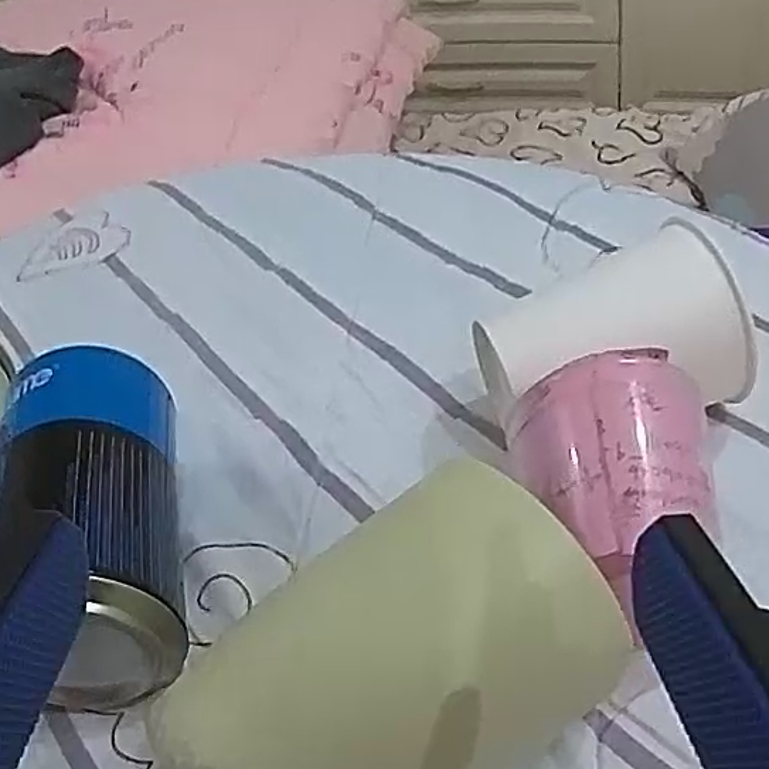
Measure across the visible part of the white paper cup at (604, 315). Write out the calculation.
Real size ~ 9.7 cm
Edge pixels: (474, 323), (749, 308)
Size in pixels = sqrt((749 - 474)**2 + (323 - 308)**2) = 275 px
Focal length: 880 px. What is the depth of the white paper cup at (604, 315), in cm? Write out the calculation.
Distance from the camera = focal length * real size / size in pixels = 880 * 9.7 / 275 = 31.0 cm
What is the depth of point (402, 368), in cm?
36.9
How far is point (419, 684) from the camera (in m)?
0.177
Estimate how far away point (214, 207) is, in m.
0.507
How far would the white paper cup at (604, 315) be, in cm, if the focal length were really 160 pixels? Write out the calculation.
Distance from the camera = focal length * real size / size in pixels = 160 * 9.7 / 275 = 5.6 cm
